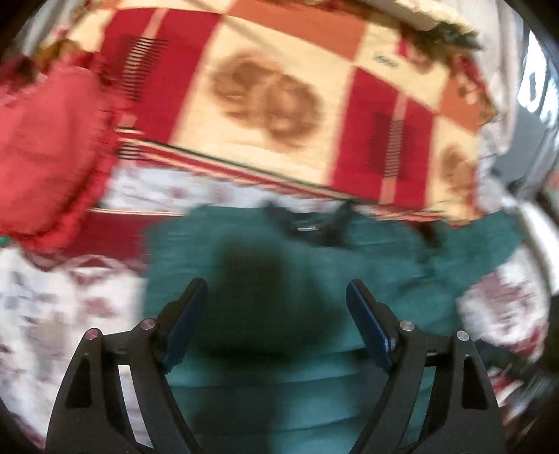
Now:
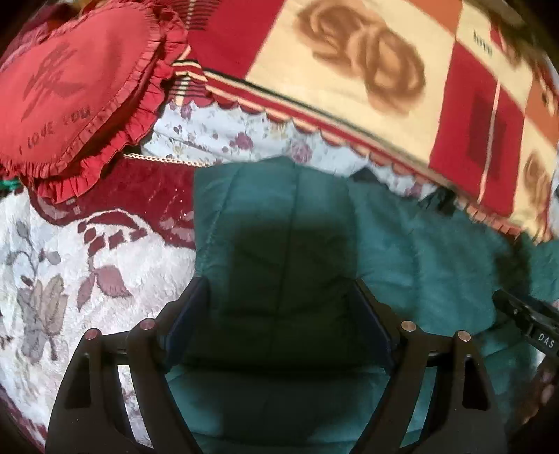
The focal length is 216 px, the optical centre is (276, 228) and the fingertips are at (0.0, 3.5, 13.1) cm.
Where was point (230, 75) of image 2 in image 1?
[161, 142]
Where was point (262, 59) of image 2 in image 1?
[185, 124]
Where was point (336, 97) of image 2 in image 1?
[243, 148]
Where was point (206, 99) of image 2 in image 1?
[145, 161]
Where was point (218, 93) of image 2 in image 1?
[154, 157]
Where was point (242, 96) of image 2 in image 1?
[172, 158]
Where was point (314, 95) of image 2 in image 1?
[226, 149]
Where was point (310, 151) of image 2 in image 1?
[227, 194]
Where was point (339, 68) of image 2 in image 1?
[245, 122]
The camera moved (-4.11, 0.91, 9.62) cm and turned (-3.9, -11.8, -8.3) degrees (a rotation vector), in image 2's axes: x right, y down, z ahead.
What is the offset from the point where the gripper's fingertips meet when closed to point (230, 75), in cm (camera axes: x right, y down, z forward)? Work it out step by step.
In image 1: (161, 142)
Lens distortion: too large to triangulate
Depth by eye ≈ 21.3 cm
Right of the camera ≈ -5.8 cm
Down from the camera ≈ -19.0 cm
Offset = (right, down, depth) − fingertips = (-5.8, -19.0, 21.3) − (0.0, 3.5, 13.1) = (-5.8, -22.5, 8.2) cm
Is that point where the fingertips would close? no
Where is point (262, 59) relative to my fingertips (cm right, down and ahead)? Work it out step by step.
In image 1: (185, 124)
Lens distortion: too large to triangulate
Depth by eye ≈ 20.8 cm
Right of the camera ≈ -1.7 cm
Down from the camera ≈ -21.2 cm
Offset = (right, down, depth) − fingertips = (-1.7, -21.2, 20.8) − (0.0, 3.5, 13.1) = (-1.7, -24.7, 7.7) cm
Is that point where the fingertips would close? no
